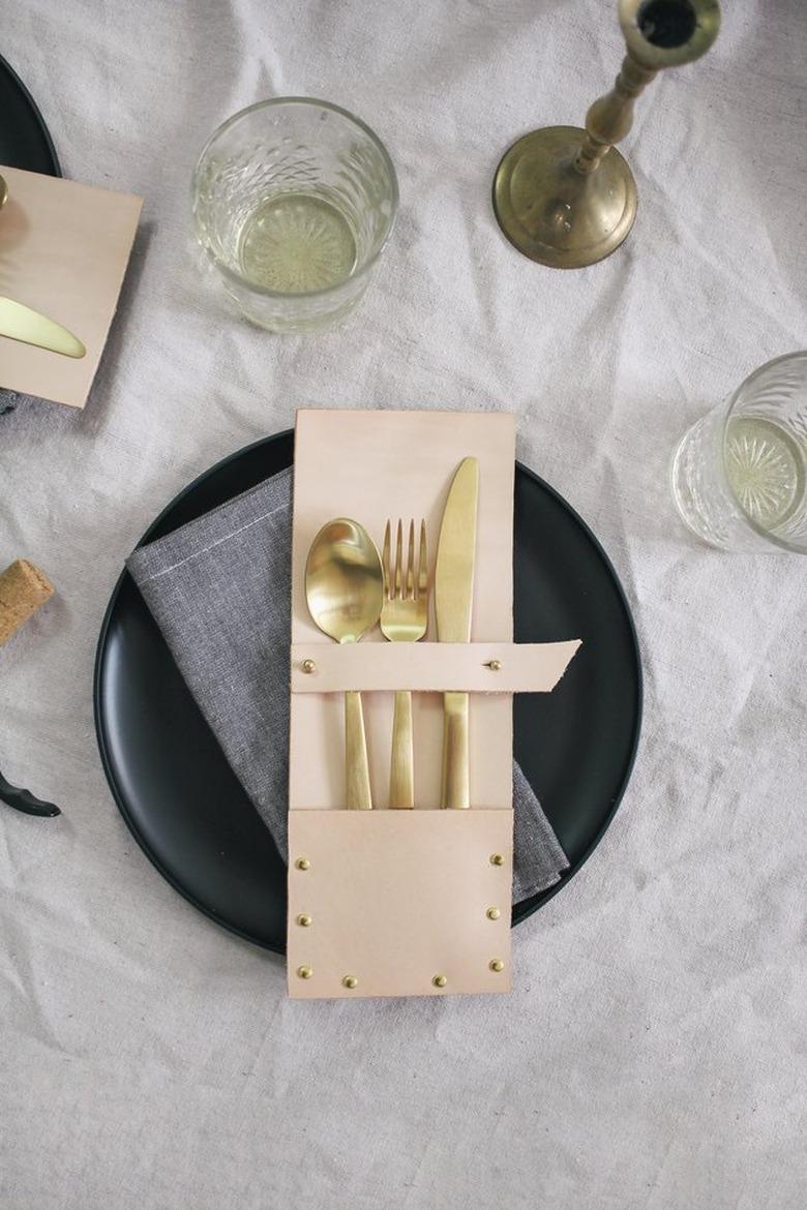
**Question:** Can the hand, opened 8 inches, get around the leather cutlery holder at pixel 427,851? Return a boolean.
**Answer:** True

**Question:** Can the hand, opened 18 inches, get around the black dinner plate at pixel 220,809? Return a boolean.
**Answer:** True

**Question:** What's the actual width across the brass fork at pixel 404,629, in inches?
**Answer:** 0.8

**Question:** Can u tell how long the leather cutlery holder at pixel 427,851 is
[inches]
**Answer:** 10.9

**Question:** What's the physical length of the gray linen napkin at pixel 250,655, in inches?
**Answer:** 9.8

